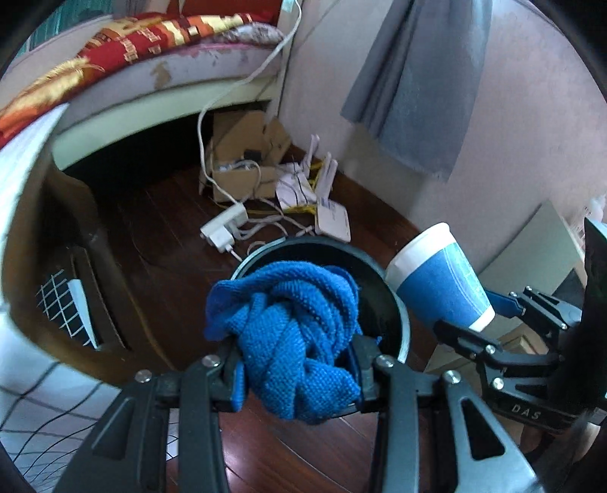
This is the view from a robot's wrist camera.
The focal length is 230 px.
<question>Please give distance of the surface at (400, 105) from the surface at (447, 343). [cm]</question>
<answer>Estimated: 45.9 centimetres.</answer>
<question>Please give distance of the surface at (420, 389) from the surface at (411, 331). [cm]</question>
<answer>Estimated: 56.3 centimetres.</answer>
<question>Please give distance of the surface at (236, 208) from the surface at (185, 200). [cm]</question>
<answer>Estimated: 22.7 centimetres.</answer>
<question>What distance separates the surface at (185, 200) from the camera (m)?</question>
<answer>Approximately 0.677 metres.</answer>
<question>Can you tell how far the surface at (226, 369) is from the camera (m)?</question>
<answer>It's 0.074 metres away.</answer>
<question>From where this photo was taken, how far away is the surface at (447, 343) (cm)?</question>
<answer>I'd estimate 12.9 centimetres.</answer>
